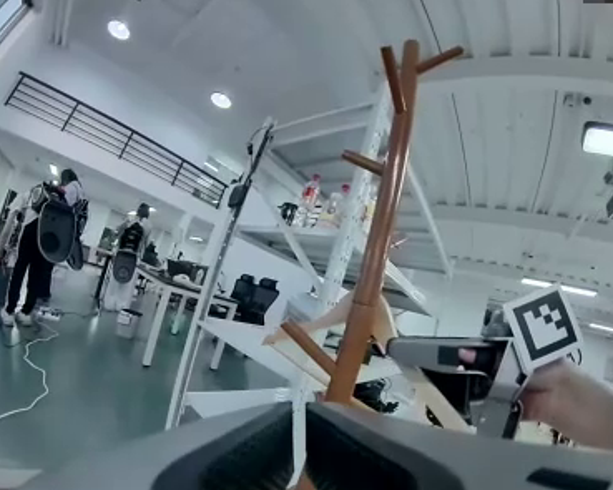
which farther the spot at pixel x=427, y=397 vs the spot at pixel x=215, y=374: spot at pixel x=215, y=374
the spot at pixel x=424, y=369 vs the spot at pixel x=145, y=359 farther: spot at pixel x=145, y=359
est. distance the spot at pixel x=424, y=369 to the spot at pixel x=215, y=374 (feet): 8.0
the spot at pixel x=419, y=153 distance from viewpoint (feet): 7.7
the spot at pixel x=185, y=288 distance from viewpoint (feet): 6.4
depth reading for the spot at pixel x=381, y=137 (feet): 2.4
Distance (the spot at pixel x=381, y=137, the spot at pixel x=419, y=153) (feet): 6.3
